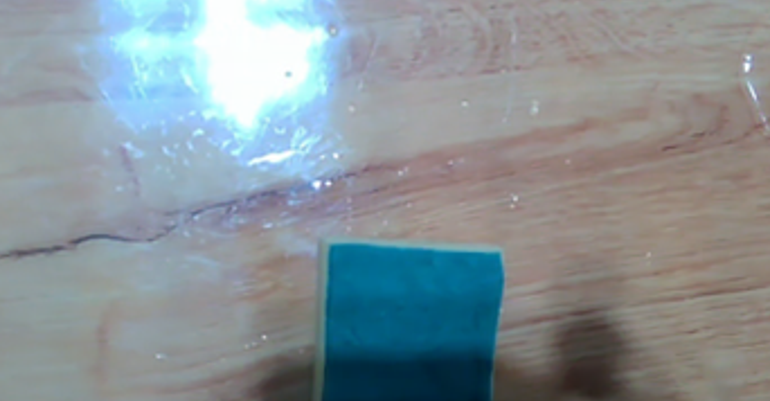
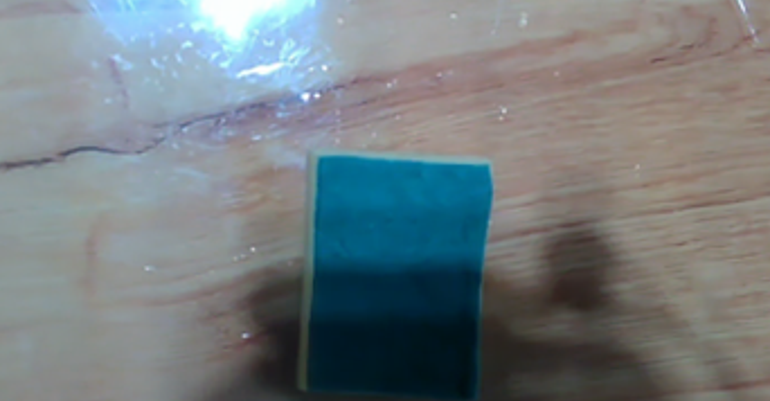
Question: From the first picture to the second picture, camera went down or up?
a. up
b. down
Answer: b

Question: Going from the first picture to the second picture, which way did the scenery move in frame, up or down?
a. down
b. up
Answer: b

